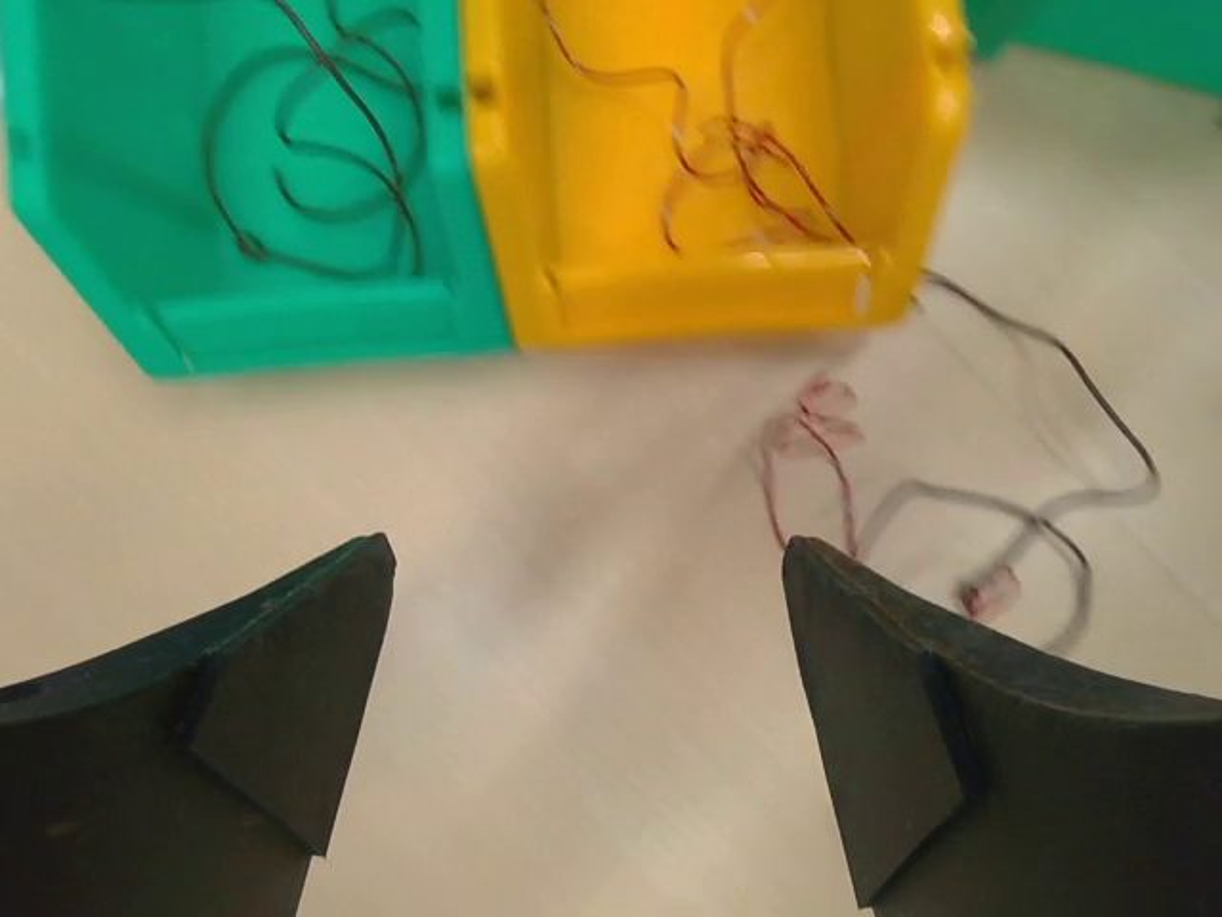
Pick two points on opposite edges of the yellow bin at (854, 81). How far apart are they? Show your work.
Real span ≈ 11.8 cm
Edges: (476, 173), (948, 173)
Apparent span = 948 - 476 = 472 px
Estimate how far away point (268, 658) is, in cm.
9.8
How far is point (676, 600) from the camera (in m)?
0.258
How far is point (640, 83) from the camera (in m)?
0.250
